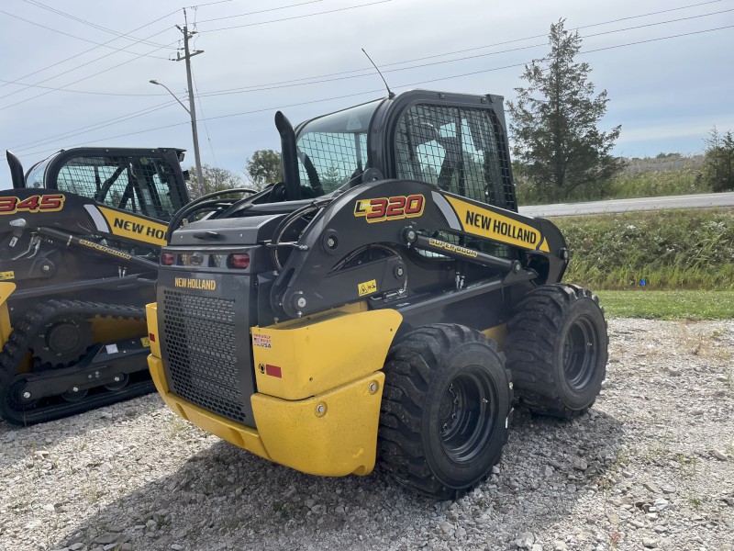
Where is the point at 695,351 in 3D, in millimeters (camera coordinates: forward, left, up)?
(6047, -3324, -767)

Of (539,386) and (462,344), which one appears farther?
(539,386)

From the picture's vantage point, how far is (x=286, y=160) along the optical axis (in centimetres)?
399

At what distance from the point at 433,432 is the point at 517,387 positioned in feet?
3.98

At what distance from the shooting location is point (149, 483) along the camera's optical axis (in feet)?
13.0

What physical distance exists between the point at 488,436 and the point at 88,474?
279 cm

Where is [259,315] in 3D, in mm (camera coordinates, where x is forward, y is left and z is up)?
(3004, 543, -201)

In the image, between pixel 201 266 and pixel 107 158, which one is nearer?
pixel 201 266

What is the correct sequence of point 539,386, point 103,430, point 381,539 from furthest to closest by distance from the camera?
point 103,430, point 539,386, point 381,539

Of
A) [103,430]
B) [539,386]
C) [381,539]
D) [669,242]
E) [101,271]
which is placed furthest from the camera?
[669,242]

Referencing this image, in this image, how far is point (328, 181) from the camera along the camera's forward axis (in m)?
4.20

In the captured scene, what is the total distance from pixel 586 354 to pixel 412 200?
2128mm

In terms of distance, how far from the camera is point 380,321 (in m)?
3.22

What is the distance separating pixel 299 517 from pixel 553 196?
27.6 m

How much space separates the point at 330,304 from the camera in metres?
3.14

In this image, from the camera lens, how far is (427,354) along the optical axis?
3.24 m

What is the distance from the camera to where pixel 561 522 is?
312 centimetres

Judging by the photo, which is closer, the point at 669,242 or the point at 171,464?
the point at 171,464

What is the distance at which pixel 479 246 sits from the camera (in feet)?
14.4

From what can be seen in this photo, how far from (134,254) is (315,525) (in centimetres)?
425

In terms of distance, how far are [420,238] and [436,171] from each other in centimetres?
74

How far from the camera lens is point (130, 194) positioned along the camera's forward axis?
6.74 m

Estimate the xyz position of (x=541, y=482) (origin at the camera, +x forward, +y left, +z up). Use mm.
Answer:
(3551, -1040, -1231)
